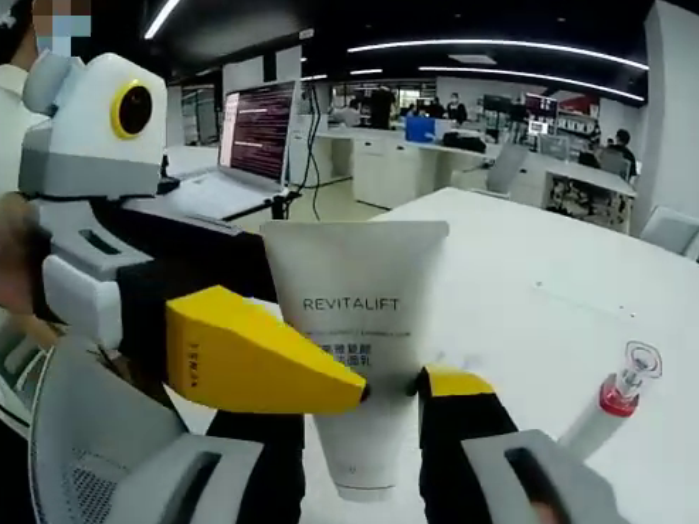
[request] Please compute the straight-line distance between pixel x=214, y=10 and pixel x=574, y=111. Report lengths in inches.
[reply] 261.3 inches
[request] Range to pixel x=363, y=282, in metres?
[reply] 0.094 metres
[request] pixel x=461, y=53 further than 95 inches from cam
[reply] yes
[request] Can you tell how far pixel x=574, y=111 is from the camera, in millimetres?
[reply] 4226 millimetres
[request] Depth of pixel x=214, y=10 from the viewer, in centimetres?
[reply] 47.4 centimetres
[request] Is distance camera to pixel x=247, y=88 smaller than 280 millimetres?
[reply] no
